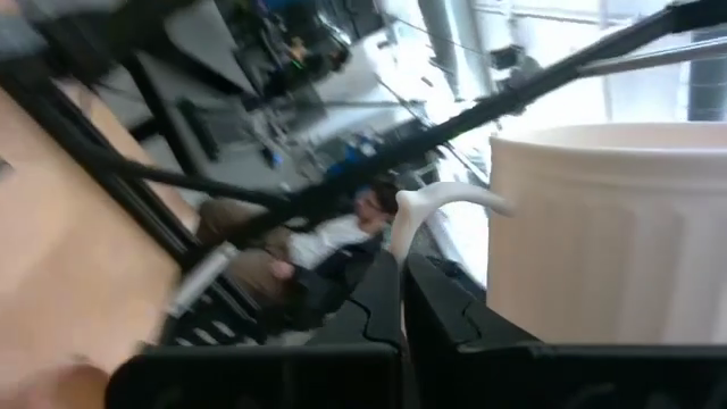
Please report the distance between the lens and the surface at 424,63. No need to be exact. approximately 5.13 m
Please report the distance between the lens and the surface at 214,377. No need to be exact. approximately 0.04 m
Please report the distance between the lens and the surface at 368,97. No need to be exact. approximately 5.16 m
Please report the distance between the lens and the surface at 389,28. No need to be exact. approximately 5.02 m
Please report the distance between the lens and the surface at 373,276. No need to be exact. approximately 0.09 m
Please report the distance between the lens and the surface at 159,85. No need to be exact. approximately 0.81 m
